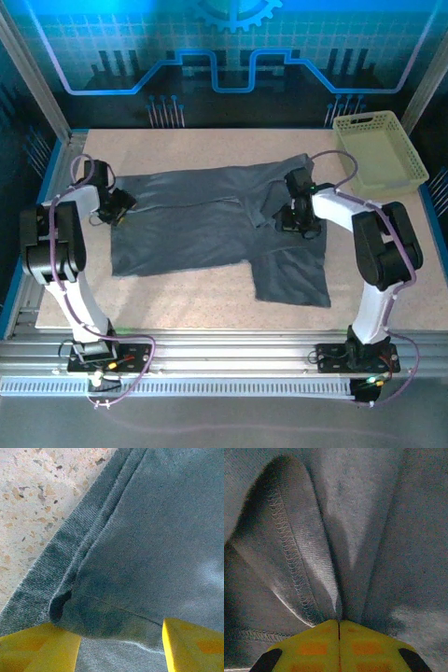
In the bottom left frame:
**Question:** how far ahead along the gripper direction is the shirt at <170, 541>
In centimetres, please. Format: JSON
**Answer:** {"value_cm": 2.9}

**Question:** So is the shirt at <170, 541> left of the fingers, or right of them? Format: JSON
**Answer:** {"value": "right"}

